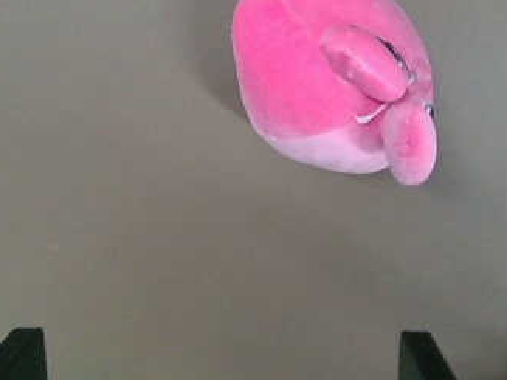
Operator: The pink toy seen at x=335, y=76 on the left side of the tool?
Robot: No
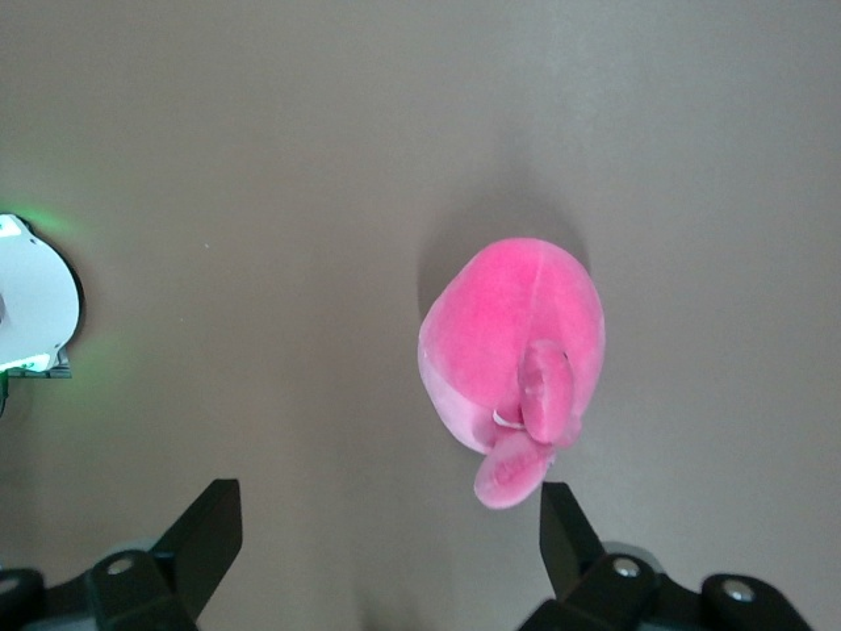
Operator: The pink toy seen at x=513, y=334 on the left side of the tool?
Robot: No
